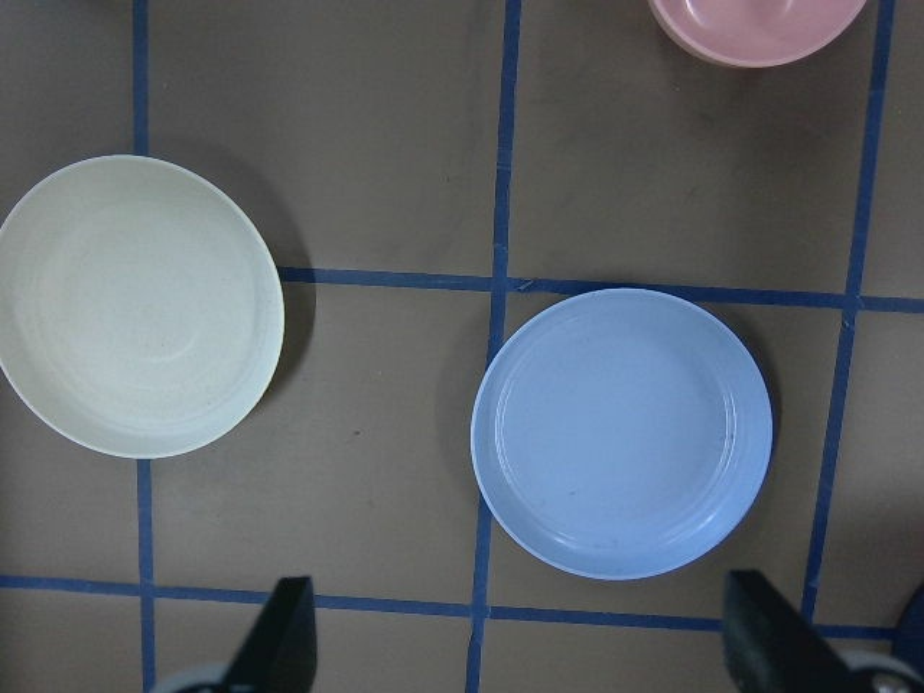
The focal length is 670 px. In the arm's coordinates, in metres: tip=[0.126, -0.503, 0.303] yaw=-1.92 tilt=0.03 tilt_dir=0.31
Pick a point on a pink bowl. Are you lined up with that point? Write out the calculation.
Pink bowl: at (726, 32)
Spot straight below the gripper: (494, 397)
Error right in the image ≈ 0.150 m
Error up in the image ≈ 0.232 m
Image right, in the arm's axes = (cos(yaw), sin(yaw)) = (cos(-1.92), sin(-1.92)) = (-0.342, -0.940)
Image up, in the arm's axes = (-sin(yaw), cos(yaw)) = (0.940, -0.342)
Move = error right × image right + error up × image up = 0.150 × (-0.342, -0.940) + 0.232 × (0.940, -0.342) = (0.167, -0.220) m
Target = tip + move = (0.126, -0.503) + (0.167, -0.220) = (0.293, -0.723) m
Distance to move = √(0.167² + (-0.220)²) = 0.276 m
Lined up (within 0.02 m)? 0.276 ≥ 0.02, so no
